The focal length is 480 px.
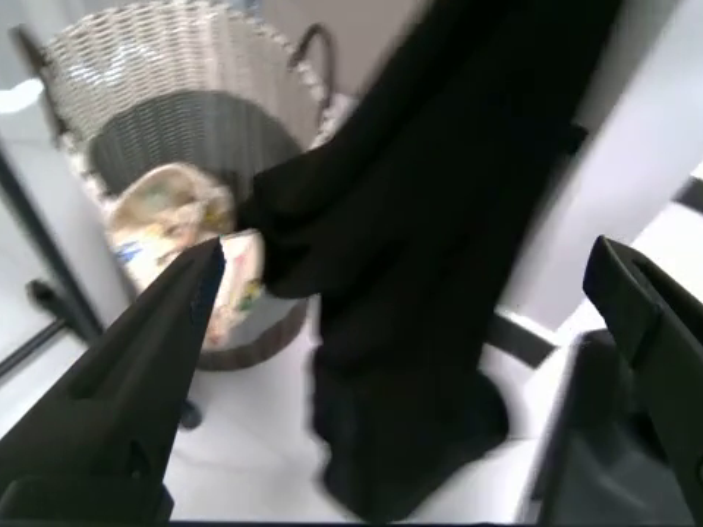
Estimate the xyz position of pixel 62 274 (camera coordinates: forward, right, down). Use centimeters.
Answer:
(62.1, -37.1, 1.4)

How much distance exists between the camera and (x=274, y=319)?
0.725m

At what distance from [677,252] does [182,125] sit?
1.175m

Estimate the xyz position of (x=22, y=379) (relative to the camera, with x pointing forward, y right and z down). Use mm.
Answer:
(776, -527, 187)

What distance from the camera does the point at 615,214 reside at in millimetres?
651

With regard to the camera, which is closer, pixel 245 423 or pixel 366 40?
pixel 245 423

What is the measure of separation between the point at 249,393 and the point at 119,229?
501mm

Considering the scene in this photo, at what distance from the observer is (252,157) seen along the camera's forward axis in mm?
908

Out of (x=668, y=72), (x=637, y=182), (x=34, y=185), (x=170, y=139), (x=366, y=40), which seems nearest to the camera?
(x=668, y=72)

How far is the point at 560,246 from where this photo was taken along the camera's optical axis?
0.730 m

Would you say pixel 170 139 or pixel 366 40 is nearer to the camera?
pixel 170 139

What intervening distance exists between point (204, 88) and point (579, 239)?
2.209ft

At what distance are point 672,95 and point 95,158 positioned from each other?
757 millimetres

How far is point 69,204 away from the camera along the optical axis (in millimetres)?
1016

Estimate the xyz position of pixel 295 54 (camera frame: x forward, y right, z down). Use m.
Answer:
(0.661, -0.077, -0.289)

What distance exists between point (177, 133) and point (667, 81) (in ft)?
2.463

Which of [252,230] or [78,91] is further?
[78,91]

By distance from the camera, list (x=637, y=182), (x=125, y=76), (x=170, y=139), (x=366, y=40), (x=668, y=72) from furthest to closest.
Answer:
(x=366, y=40), (x=170, y=139), (x=125, y=76), (x=637, y=182), (x=668, y=72)

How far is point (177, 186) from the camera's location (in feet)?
1.286

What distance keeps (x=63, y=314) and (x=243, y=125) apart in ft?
1.477

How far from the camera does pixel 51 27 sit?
116.7 cm

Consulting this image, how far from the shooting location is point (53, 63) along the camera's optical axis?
582 millimetres

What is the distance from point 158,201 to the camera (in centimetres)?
39.9
